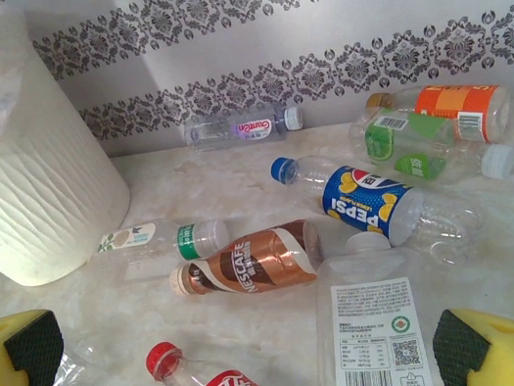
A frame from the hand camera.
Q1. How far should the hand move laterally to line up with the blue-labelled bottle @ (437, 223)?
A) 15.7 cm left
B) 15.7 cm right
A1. B

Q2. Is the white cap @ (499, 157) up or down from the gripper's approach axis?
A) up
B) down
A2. B

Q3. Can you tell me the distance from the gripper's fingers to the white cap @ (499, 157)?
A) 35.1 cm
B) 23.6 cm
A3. A

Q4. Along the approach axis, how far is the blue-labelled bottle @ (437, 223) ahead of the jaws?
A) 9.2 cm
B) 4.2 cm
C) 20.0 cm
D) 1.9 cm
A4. C

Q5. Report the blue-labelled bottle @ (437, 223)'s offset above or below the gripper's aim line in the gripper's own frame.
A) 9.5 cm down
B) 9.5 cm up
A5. A

